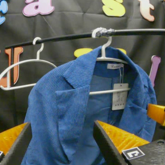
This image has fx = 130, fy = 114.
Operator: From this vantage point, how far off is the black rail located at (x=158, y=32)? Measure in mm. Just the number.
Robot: 227
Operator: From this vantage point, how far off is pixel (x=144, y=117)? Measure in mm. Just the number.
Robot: 320
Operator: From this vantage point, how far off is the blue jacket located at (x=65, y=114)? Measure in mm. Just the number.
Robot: 255
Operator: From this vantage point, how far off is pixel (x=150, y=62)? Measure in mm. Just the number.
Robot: 749
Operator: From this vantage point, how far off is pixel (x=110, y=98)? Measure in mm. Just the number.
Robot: 337
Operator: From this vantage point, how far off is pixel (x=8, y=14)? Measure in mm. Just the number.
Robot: 582
